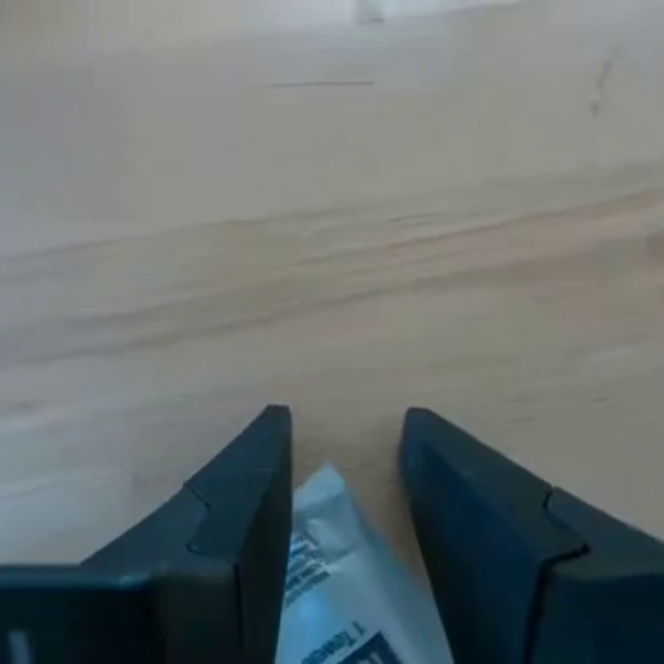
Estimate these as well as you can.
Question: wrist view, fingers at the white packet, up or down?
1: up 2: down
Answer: 2

